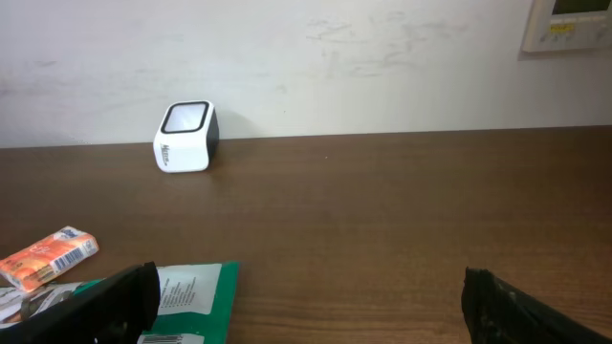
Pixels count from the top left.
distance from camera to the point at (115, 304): 8 cm
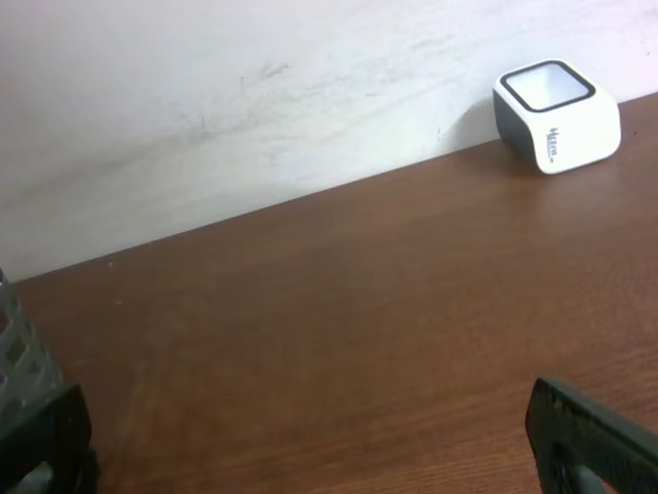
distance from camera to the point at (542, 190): 47 cm
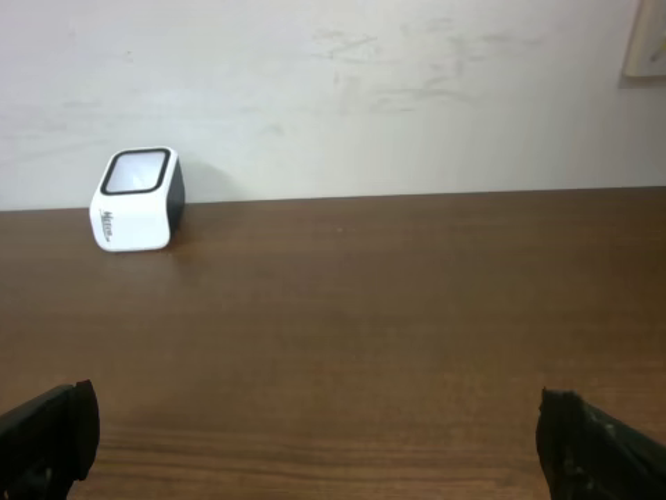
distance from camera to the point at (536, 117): 57 cm
